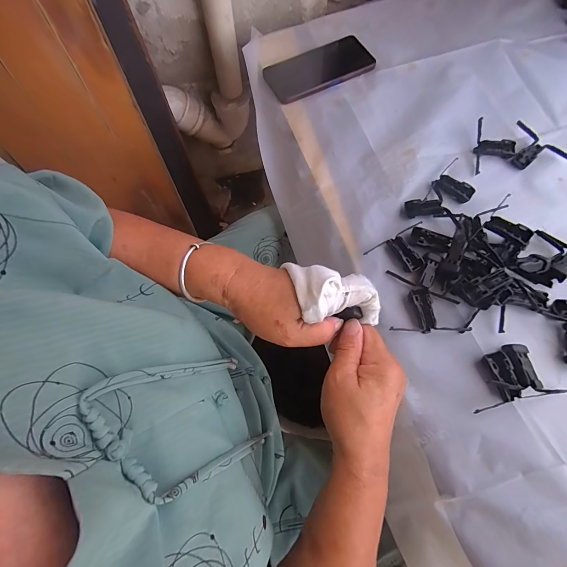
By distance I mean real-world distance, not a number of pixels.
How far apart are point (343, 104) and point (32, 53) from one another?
0.480m

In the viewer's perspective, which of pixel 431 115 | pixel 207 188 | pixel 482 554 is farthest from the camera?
pixel 207 188

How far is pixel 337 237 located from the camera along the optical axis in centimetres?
39.2

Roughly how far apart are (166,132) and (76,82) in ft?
0.548

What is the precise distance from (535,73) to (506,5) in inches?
6.68

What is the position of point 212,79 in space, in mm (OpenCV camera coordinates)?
(-153, -441, 676)

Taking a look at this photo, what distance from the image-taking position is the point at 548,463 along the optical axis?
28.6cm

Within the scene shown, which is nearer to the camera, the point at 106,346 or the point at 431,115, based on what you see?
the point at 106,346

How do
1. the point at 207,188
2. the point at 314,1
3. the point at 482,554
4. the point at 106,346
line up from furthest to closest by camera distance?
the point at 207,188 > the point at 314,1 > the point at 482,554 > the point at 106,346

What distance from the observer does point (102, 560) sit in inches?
6.10

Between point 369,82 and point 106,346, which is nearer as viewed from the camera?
point 106,346

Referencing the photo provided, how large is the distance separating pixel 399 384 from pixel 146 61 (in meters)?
0.643

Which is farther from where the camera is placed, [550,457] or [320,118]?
[320,118]

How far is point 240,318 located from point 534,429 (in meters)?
0.298

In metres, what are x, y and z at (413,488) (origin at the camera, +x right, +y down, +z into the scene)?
(0.125, 0.198, 0.304)

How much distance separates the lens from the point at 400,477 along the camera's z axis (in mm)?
309

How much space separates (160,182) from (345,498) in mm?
666

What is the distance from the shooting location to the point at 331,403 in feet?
0.822

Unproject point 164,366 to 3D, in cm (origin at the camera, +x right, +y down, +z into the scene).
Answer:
(-8.9, 6.2, 23.3)

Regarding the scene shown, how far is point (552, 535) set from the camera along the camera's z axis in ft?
0.891

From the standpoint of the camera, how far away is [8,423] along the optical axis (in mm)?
154

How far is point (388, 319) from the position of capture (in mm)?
349

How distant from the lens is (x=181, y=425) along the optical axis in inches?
8.72
